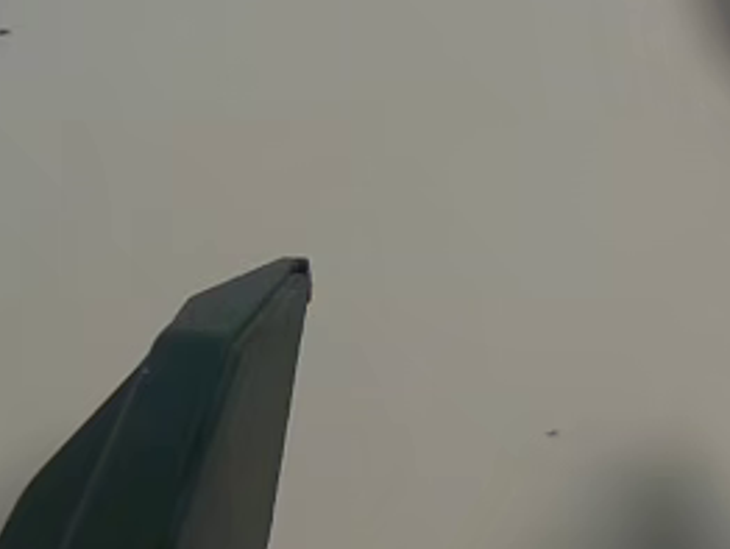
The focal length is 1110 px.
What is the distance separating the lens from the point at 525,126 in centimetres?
21.2

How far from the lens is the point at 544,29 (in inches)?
9.15

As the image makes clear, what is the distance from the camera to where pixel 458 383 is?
0.175 meters

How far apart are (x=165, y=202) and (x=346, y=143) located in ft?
0.117

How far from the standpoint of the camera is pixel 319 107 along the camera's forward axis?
224mm

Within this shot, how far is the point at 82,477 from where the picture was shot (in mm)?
90

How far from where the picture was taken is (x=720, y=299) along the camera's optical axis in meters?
0.176

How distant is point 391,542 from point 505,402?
0.095 ft

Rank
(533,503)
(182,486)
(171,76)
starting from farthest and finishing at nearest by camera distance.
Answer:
1. (171,76)
2. (533,503)
3. (182,486)

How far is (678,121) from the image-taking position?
0.678ft

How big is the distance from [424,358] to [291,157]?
5.7 cm

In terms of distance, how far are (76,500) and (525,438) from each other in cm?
9.0

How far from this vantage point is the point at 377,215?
20.4 cm

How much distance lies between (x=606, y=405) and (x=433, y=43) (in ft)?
0.327

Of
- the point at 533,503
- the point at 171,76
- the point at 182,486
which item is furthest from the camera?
the point at 171,76

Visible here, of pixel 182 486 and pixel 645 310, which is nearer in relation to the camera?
pixel 182 486

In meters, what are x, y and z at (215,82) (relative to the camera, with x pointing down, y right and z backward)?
(-0.040, -0.030, -0.235)

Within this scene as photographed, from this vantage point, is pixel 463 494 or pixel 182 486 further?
pixel 463 494

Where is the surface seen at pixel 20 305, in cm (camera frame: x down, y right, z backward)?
(0.5, -5.9, -20.2)

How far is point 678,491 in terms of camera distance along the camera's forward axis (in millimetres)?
152

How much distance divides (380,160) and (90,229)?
5.5 cm

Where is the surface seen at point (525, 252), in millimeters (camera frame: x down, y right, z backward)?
(-4, 29, -194)
